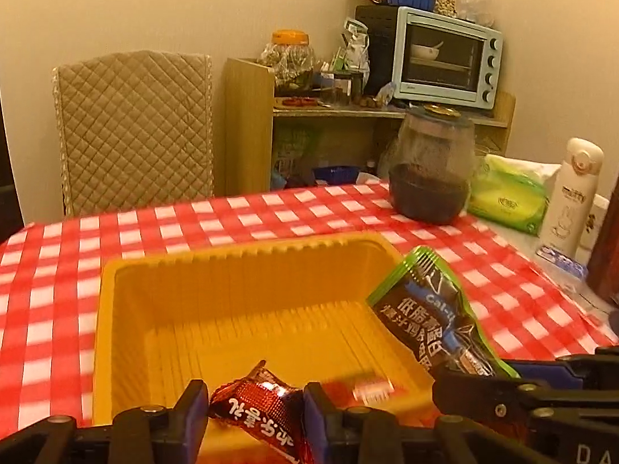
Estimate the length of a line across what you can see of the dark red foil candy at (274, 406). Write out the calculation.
Actual size ≈ 2.2 cm
Edge pixels: (257, 438), (287, 384)
Apparent size = √((287 − 257)² + (438 − 384)²) = 62 px
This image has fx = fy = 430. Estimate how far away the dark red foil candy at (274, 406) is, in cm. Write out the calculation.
Depth = focal length × actual size / apparent size = 430 × 2.2 / 62 = 15.3 cm
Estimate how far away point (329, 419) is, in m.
0.104
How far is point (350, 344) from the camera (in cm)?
38.2
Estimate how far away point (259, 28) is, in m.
1.198
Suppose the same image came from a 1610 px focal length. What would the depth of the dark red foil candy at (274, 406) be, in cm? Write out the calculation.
Depth = focal length × actual size / apparent size = 1610 × 2.2 / 62 = 57.1 cm
